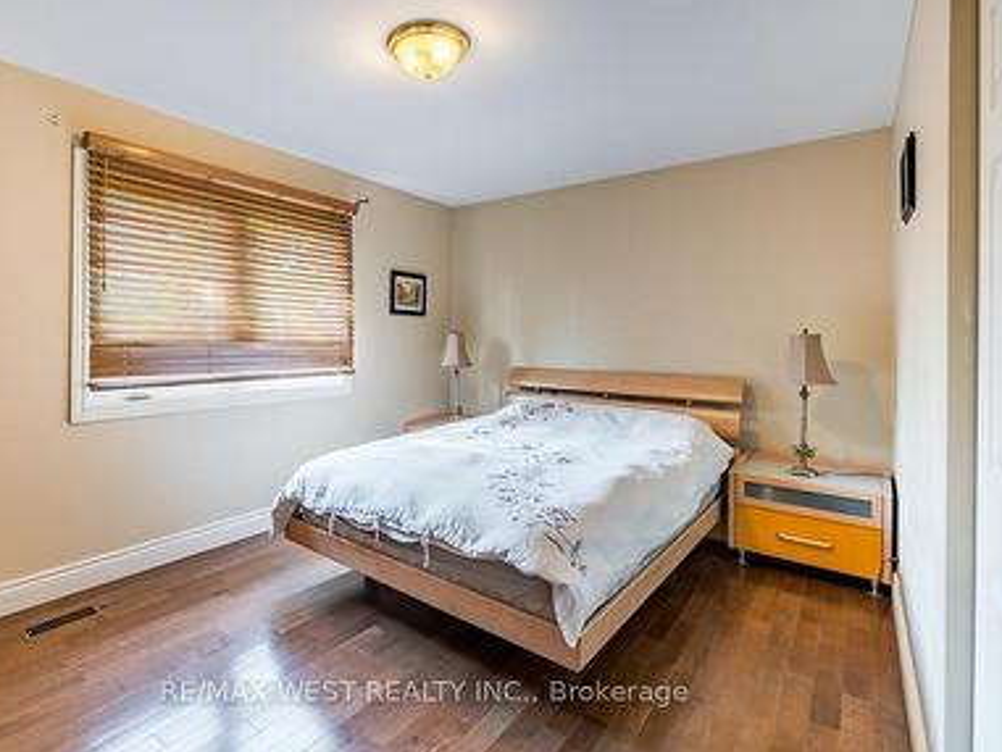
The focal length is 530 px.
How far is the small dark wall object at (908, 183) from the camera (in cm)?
186.5
